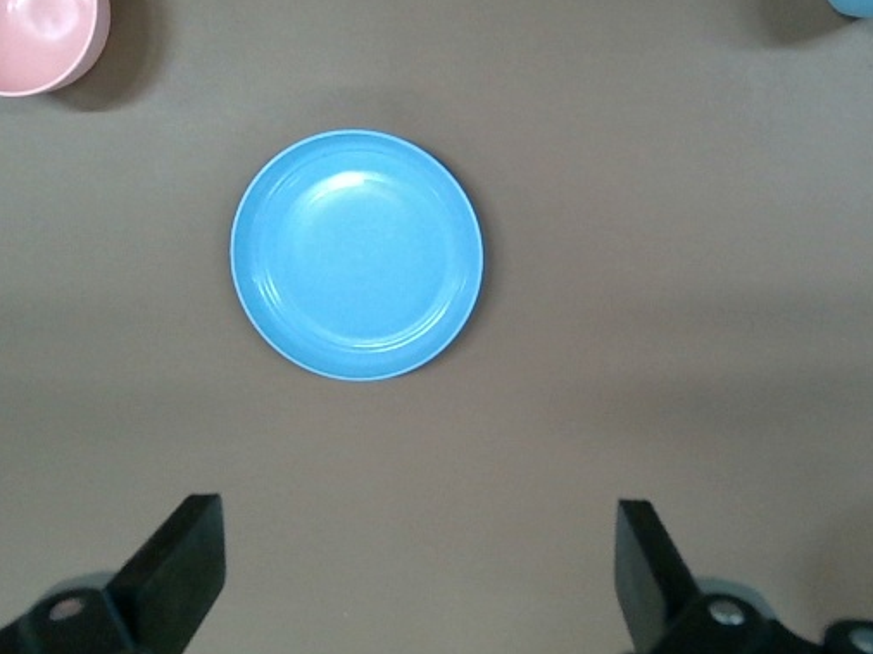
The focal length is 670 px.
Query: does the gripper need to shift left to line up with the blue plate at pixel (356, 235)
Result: yes
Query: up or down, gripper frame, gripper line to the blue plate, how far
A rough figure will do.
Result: Looks like 45 millimetres up.
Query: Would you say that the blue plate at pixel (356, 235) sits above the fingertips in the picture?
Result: Yes.
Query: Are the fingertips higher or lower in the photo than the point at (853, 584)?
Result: The fingertips are higher in the photo.
